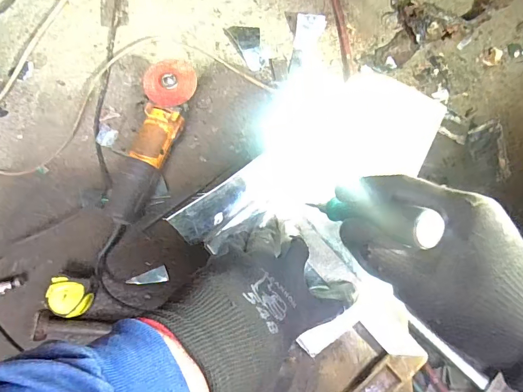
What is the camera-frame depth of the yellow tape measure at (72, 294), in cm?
61.9
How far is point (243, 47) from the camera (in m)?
0.76
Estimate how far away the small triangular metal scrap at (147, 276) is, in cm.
65.8
